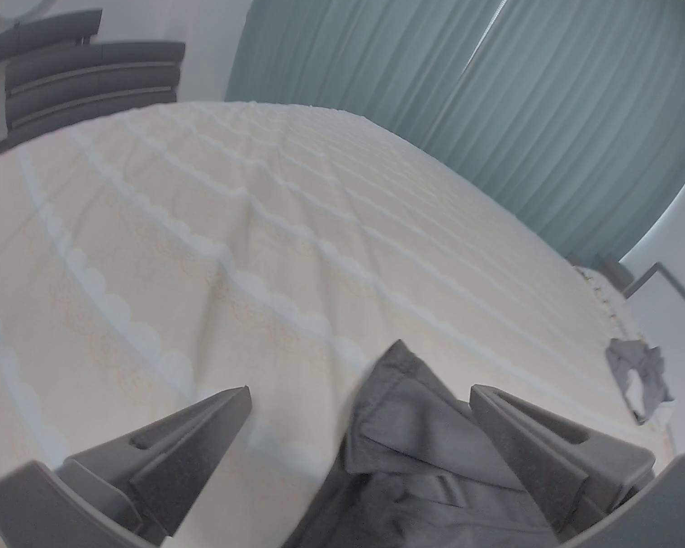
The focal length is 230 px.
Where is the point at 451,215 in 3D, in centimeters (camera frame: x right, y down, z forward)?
(22.7, -12.4, 45.7)

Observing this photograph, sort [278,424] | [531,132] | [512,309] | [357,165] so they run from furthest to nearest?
[531,132] → [357,165] → [512,309] → [278,424]

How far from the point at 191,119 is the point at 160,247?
29.7cm

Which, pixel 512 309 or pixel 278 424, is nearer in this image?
pixel 278 424

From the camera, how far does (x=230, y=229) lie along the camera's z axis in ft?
0.58

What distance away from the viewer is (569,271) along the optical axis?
0.82 metres

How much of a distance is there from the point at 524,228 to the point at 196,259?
126.4cm

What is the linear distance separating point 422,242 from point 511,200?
54.14 inches

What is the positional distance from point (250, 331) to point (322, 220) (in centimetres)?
14.6

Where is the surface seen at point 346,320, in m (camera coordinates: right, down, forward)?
(0.002, 0.035, 0.173)

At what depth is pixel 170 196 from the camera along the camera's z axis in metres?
0.18

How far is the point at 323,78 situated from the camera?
1.28 meters

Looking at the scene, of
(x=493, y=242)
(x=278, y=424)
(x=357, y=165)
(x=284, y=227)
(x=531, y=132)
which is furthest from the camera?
(x=531, y=132)

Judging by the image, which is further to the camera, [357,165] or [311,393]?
[357,165]

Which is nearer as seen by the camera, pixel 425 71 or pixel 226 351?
pixel 226 351

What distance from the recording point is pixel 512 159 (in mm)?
1098

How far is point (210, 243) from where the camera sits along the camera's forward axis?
162 mm

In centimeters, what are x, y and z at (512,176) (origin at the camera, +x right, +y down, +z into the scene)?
(101.3, -59.8, 114.6)

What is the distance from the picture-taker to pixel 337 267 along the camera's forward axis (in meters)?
0.21

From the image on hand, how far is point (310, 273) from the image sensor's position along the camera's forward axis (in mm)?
188

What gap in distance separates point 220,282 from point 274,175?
0.18m

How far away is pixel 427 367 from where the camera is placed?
0.539ft

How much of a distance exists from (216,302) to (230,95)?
7.382 ft
